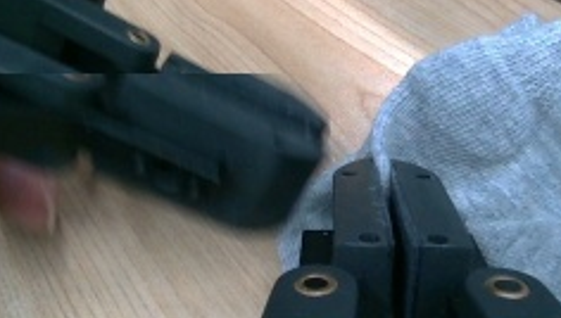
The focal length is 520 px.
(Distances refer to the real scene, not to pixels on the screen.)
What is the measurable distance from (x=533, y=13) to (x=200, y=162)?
0.12 meters

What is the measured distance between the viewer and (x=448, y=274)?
0.07 meters

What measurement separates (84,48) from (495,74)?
0.09m

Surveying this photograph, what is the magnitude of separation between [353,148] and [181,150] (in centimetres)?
5.6

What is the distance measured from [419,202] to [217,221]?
0.141 ft

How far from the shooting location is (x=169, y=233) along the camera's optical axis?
136mm

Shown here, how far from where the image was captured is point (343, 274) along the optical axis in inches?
2.68

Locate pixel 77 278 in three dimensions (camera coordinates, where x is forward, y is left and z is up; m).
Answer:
(0.134, 0.050, -0.030)

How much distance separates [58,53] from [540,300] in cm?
10.7

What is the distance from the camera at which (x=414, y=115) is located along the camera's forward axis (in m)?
0.09

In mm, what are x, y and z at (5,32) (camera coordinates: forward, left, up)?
(116, 57, 26)

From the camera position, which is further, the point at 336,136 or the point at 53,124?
the point at 336,136

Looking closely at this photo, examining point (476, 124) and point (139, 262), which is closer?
point (476, 124)

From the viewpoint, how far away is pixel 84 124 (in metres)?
0.09

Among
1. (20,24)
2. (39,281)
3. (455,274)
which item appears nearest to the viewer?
(455,274)

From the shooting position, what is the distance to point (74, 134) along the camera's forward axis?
0.302 feet

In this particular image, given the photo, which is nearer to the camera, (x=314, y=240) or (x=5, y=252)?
(x=314, y=240)

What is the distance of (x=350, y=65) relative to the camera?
0.513 ft

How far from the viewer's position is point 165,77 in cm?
9.9

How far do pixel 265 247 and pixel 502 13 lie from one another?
0.10 m

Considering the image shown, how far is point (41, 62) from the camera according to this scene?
0.298 feet

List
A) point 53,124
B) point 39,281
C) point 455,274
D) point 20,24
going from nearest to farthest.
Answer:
point 455,274 < point 53,124 < point 20,24 < point 39,281

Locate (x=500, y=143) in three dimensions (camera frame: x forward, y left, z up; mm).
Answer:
(90, -40, 3)
